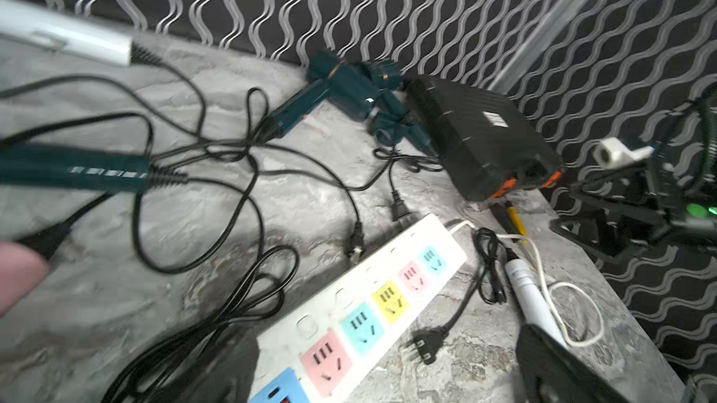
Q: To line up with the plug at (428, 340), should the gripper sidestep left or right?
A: right
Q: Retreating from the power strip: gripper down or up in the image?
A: up
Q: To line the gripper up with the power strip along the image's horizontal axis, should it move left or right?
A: left
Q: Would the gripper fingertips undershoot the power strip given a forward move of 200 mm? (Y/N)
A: N
